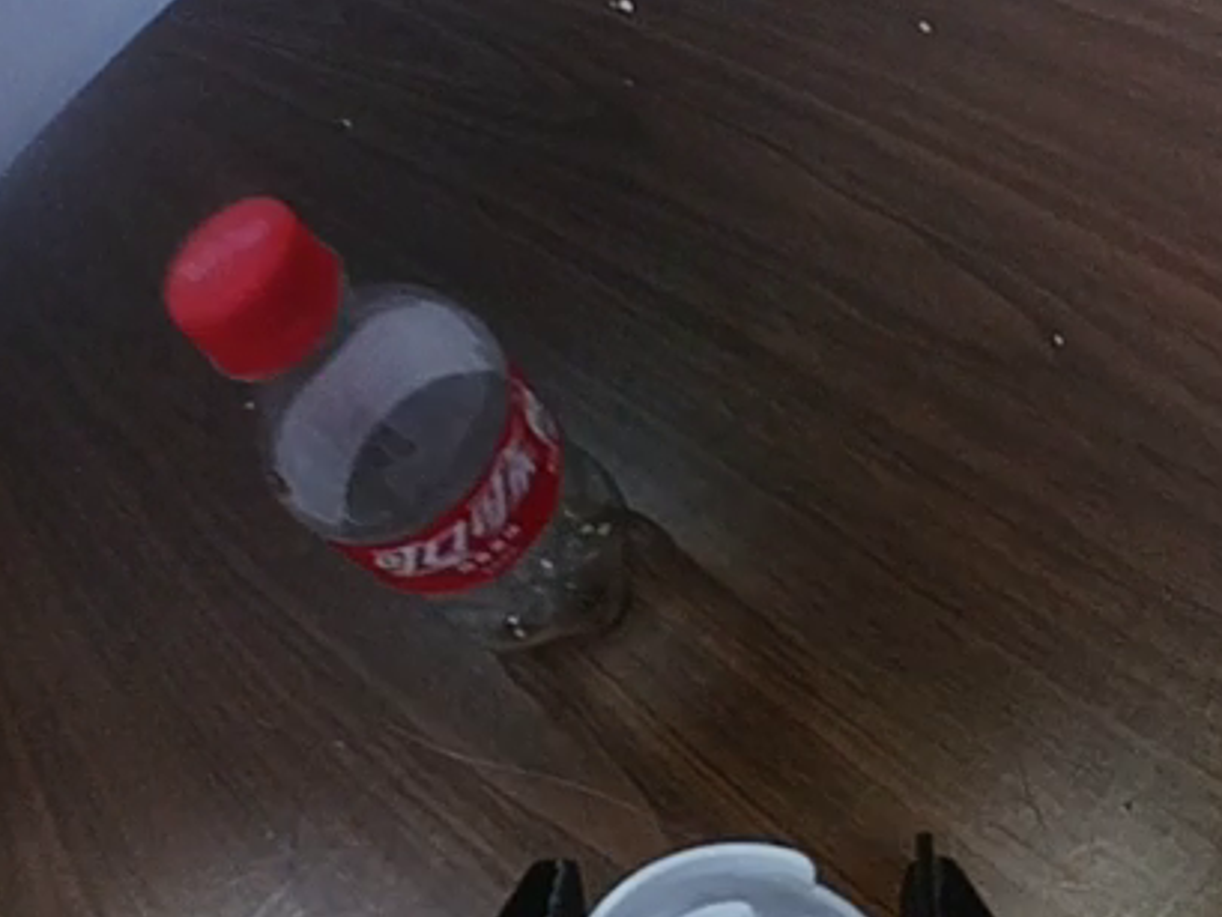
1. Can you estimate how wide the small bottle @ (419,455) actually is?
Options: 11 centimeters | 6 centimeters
6 centimeters
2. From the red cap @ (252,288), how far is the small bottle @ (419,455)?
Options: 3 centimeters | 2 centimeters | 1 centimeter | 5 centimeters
5 centimeters
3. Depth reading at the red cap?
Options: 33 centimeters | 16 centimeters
16 centimeters
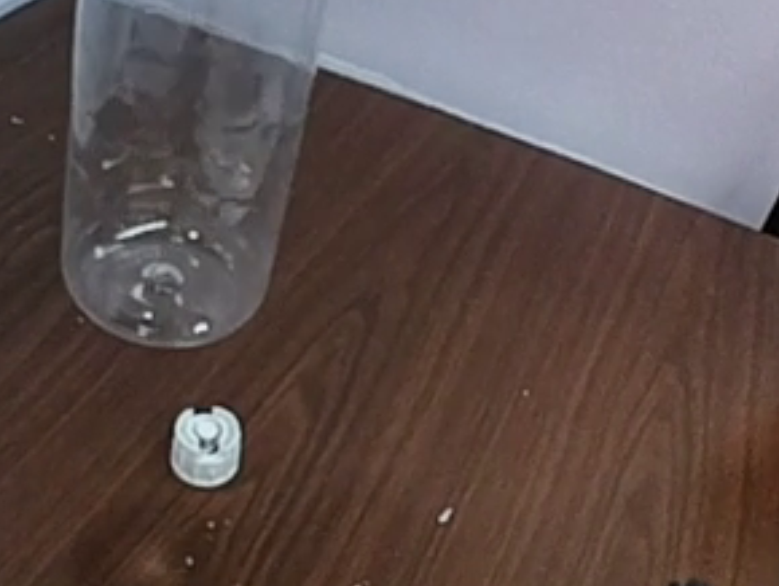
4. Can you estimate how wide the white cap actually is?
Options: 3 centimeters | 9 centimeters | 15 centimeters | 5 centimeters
3 centimeters
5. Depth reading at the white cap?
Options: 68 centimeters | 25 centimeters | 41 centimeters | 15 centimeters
41 centimeters
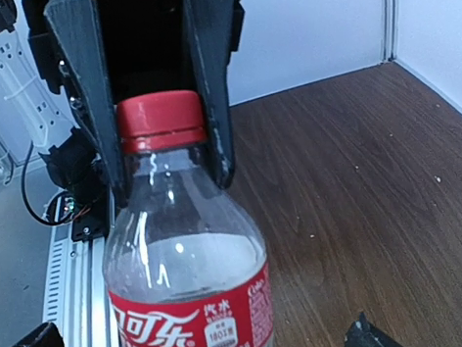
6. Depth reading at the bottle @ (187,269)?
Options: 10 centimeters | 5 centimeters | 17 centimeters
10 centimeters
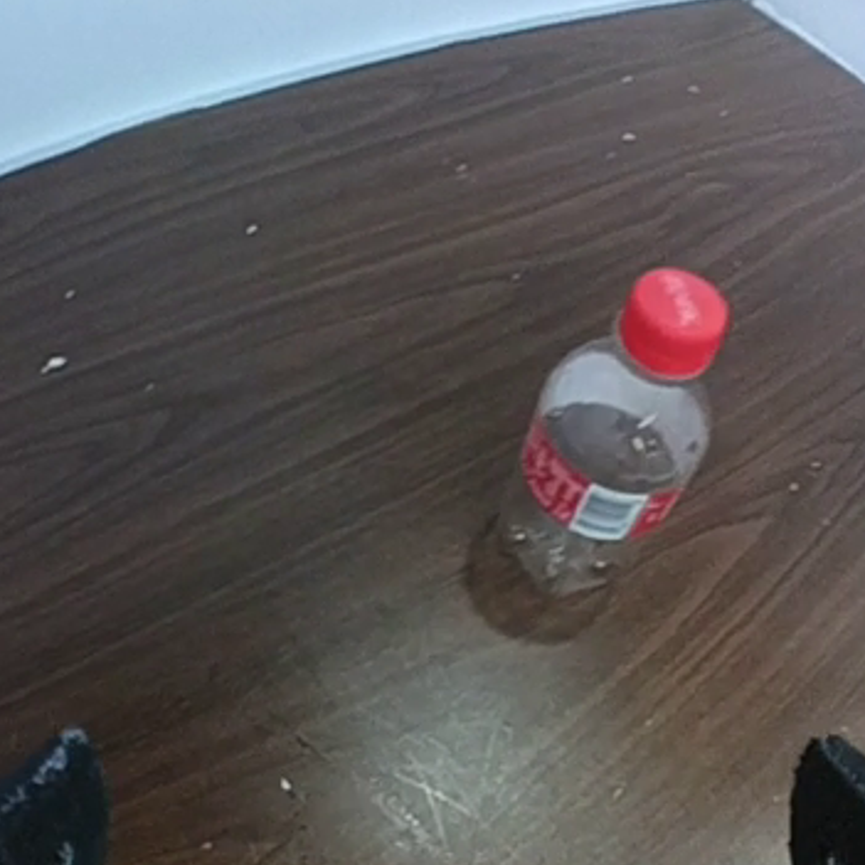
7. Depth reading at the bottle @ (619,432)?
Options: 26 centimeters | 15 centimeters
26 centimeters
